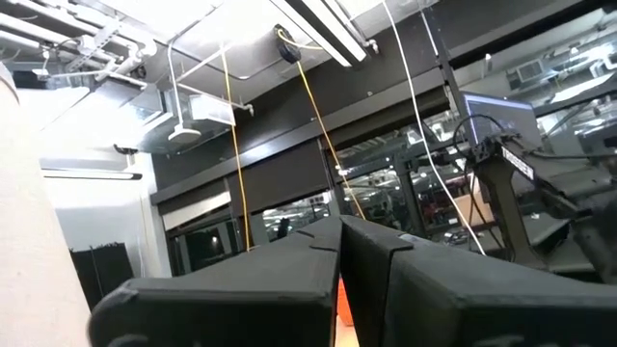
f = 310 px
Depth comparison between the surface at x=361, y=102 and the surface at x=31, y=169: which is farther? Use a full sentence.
Between the surface at x=361, y=102 and the surface at x=31, y=169, the one lying at greater depth is the surface at x=361, y=102.
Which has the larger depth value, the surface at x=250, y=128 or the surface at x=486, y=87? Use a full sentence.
Seen from the camera, of the surface at x=250, y=128 and the surface at x=486, y=87 the further one is the surface at x=250, y=128.
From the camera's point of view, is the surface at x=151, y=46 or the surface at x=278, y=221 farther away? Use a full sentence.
Checking the surface at x=278, y=221 against the surface at x=151, y=46, the farther from the camera turns out to be the surface at x=278, y=221.
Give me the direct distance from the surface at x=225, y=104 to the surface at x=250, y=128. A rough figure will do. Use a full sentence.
Measured in 3D, the distance from the surface at x=225, y=104 to the surface at x=250, y=128 is 0.4 meters.
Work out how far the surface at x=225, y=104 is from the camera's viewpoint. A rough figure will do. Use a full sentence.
Seen from the camera, the surface at x=225, y=104 lies at a depth of 2.7 meters.
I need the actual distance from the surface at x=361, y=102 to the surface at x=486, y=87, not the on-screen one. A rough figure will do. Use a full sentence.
A string stretched from the surface at x=361, y=102 to the surface at x=486, y=87 would measure 1.0 meters.
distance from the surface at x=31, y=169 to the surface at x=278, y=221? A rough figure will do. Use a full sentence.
The surface at x=278, y=221 lies at a distance from the surface at x=31, y=169 of about 2.9 meters.
